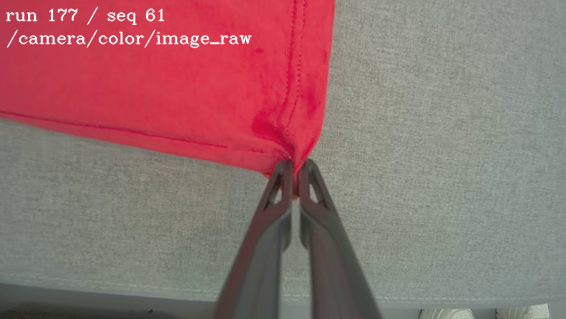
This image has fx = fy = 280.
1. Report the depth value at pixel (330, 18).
about 16.1 centimeters
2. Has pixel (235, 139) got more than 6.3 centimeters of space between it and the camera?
yes
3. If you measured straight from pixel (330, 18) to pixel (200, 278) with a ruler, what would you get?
about 17.6 centimeters
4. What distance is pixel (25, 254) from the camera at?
about 15.6 centimeters
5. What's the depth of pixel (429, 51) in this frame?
about 17.0 centimeters
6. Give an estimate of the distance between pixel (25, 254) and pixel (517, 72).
about 33.1 centimeters
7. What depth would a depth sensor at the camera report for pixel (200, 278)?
about 17.4 centimeters
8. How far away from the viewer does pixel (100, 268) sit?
about 16.5 centimeters
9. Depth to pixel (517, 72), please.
about 18.3 centimeters
